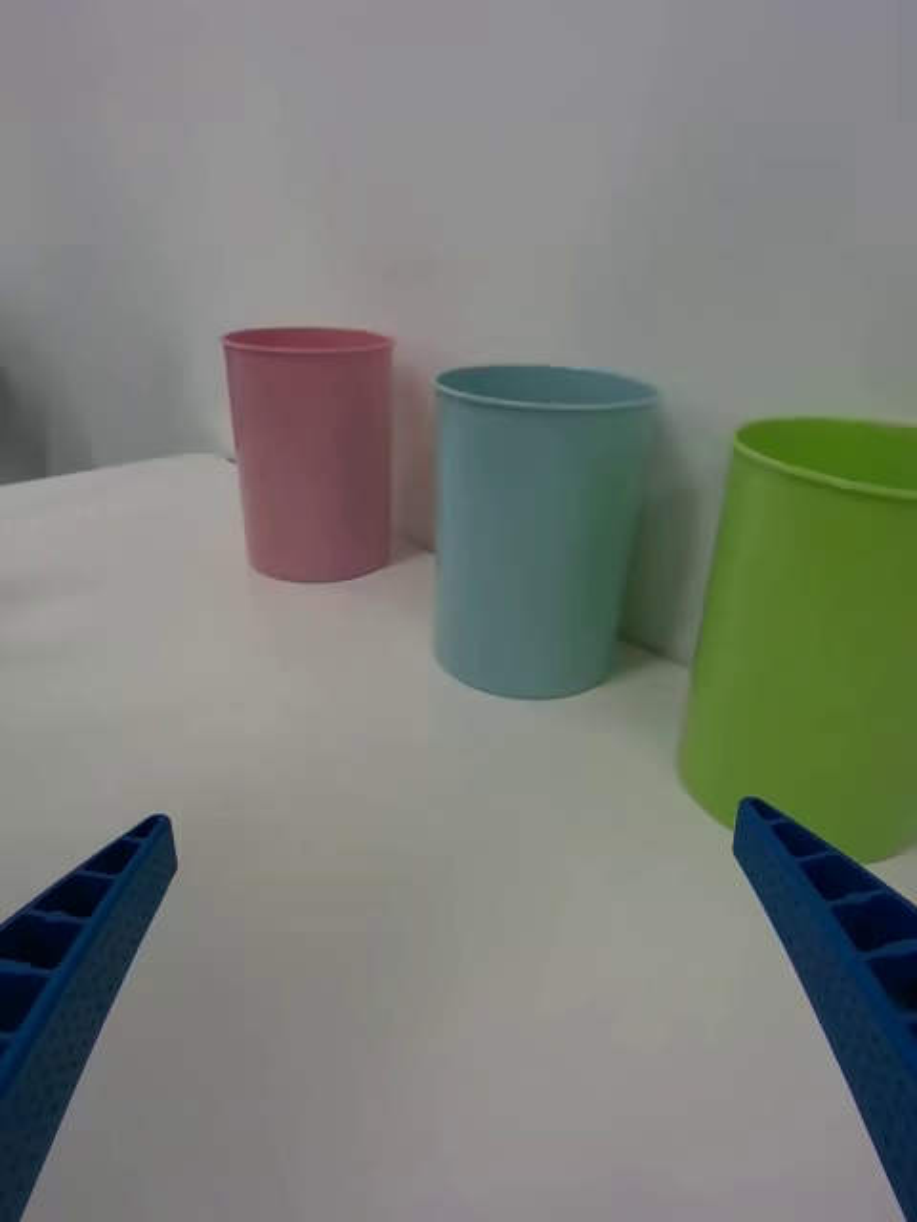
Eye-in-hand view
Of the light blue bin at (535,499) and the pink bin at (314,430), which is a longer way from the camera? The pink bin
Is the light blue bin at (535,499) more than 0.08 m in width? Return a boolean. True
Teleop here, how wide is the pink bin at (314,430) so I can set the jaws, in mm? ~142 mm
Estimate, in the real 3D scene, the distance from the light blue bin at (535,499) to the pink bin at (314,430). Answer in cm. ~26.4 cm
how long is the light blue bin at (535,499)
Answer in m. ~0.264 m
